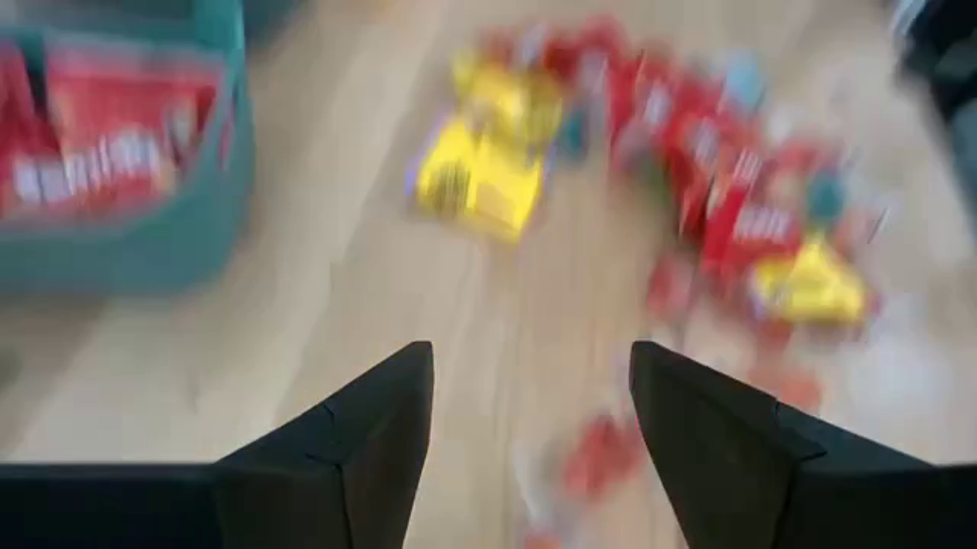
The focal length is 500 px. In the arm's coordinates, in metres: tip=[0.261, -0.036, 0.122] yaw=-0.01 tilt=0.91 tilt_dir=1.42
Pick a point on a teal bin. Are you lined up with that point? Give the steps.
Teal bin: pixel (154, 252)
Spot straight below the gripper: (461, 475)
Gap right in the image ≈ -0.137 m
Gap up in the image ≈ 0.076 m
Image right, in the arm's axes = (cos(yaw), sin(yaw)) = (cos(-0.01), sin(-0.01)) = (1.000, -0.010)
Image up, in the arm's axes = (-sin(yaw), cos(yaw)) = (0.010, 1.000)
Move = gap right * image right + gap up * image up = -0.137 * (1.000, -0.010) + 0.076 * (0.010, 1.000) = (-0.136, 0.077) m
New position = tip + move = (0.261, -0.036) + (-0.136, 0.077) = (0.125, 0.041) m
Length of the move = sqrt((-0.136)^2 + 0.077^2) = 0.156 m
Lined up (within 0.02 m)? 0.156 >= 0.02, so no
